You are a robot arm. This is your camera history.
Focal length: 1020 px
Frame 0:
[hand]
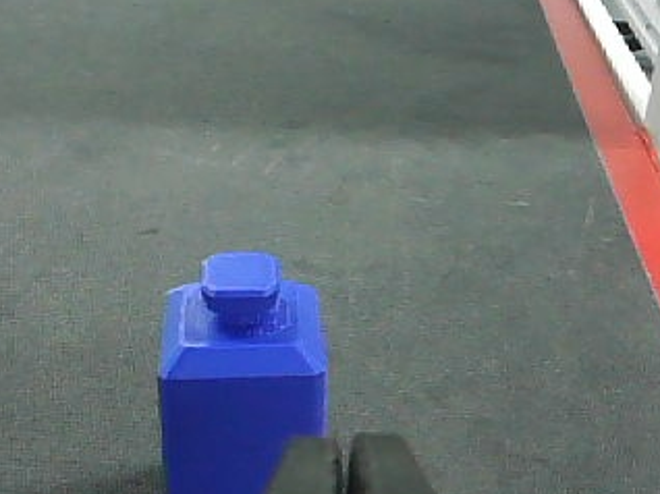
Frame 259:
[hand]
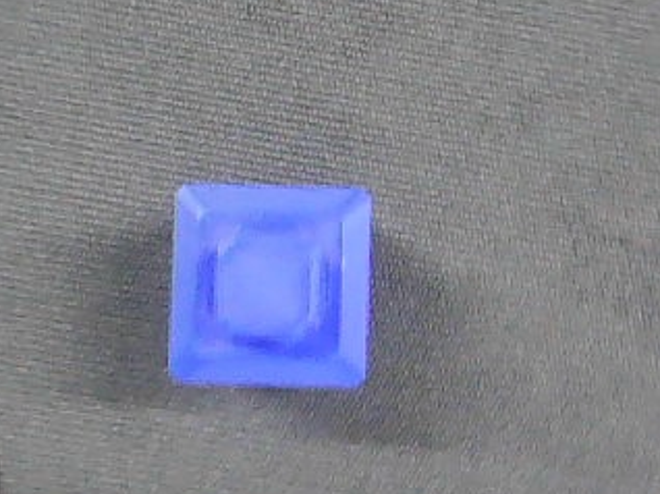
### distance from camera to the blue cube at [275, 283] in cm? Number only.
21.5

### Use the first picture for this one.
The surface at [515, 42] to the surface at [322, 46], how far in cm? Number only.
14.5

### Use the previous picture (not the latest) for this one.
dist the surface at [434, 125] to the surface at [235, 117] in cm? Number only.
12.0

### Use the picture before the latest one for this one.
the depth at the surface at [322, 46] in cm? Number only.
74.1

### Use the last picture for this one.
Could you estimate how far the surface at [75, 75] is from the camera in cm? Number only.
30.5

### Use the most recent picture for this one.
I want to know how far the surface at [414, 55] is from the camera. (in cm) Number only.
30.5

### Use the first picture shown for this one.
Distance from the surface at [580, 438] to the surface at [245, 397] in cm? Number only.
14.1

